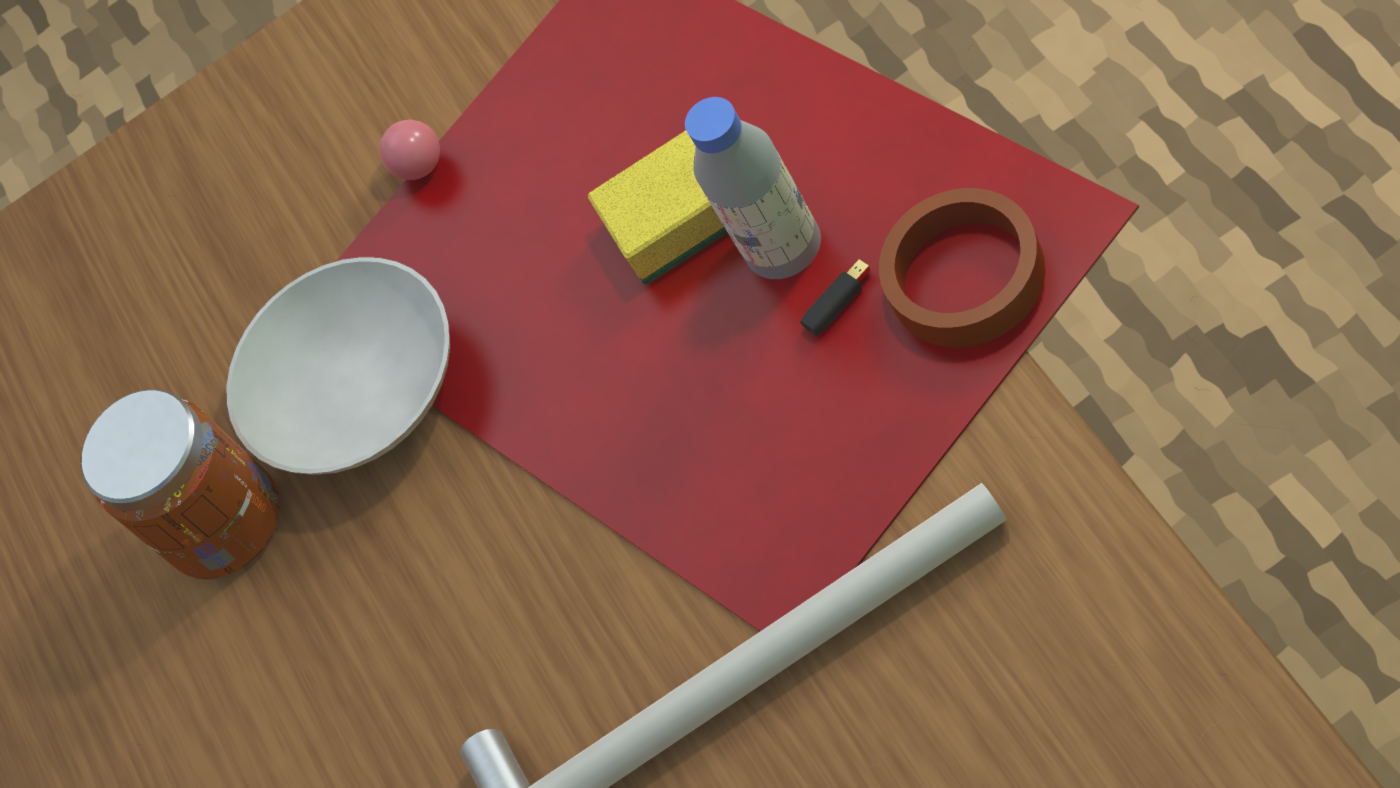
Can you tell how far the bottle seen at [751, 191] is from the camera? approx. 146 cm
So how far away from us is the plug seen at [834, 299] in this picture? approx. 151 cm
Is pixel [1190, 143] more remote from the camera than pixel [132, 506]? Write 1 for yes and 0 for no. 1
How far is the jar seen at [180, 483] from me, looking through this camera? approx. 150 cm
